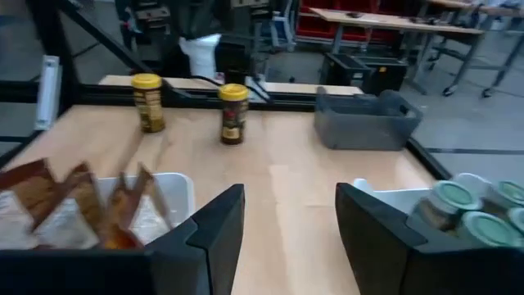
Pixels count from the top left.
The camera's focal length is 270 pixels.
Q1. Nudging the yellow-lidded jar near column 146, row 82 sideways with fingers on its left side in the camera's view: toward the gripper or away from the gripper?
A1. Toward the gripper

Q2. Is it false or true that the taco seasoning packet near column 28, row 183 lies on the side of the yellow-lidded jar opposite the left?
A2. False

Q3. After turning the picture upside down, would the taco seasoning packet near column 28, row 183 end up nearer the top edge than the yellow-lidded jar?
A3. Yes

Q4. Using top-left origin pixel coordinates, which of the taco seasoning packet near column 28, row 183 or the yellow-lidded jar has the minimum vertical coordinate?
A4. The yellow-lidded jar

